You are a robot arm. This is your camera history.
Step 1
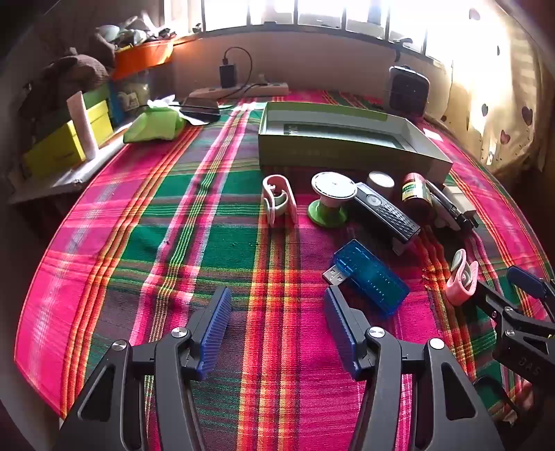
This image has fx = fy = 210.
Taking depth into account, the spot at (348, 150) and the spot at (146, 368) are 0.229 metres apart.
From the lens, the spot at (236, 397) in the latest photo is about 0.087 metres away.
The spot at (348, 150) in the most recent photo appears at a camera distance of 0.196 metres.
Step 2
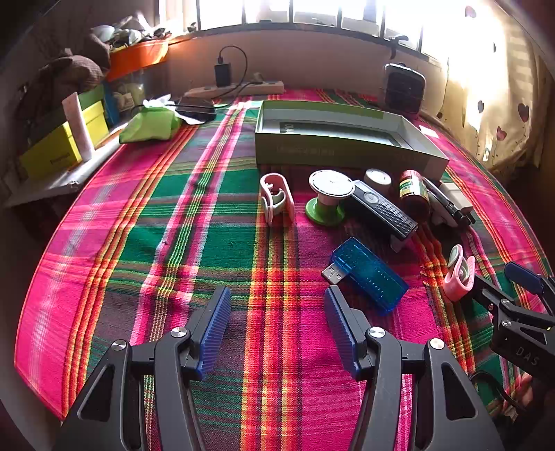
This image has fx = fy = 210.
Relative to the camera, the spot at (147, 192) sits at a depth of 0.195 metres.
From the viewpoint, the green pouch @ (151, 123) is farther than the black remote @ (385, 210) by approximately 0.104 metres.
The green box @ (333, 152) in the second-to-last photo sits 0.200 metres from the camera.
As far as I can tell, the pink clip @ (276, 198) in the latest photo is 0.166 metres from the camera.
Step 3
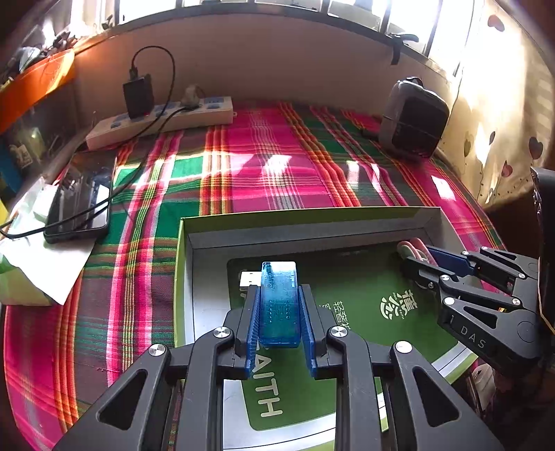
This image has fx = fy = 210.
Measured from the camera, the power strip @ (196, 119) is 0.267 metres away.
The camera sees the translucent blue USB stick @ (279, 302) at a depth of 0.117 metres.
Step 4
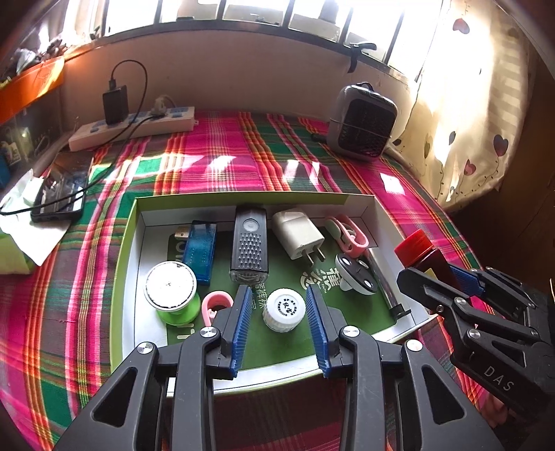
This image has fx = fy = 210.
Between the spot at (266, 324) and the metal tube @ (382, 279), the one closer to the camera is the spot at (266, 324).
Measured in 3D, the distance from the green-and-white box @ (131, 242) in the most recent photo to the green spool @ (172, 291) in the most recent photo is 0.063 metres.
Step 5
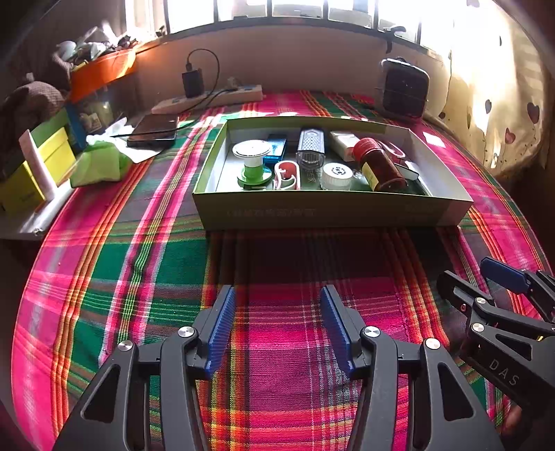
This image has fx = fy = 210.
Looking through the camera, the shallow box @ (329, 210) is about 0.143 metres away.
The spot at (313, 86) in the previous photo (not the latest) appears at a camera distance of 0.411 metres.
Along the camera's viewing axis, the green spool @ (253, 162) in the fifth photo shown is 0.177 metres out.
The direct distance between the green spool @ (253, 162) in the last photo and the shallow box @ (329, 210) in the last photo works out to 0.080 metres.
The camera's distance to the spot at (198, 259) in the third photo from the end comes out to 0.148 metres.
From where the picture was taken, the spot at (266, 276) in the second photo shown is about 0.136 metres away.
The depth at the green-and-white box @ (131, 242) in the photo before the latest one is 0.138 metres.
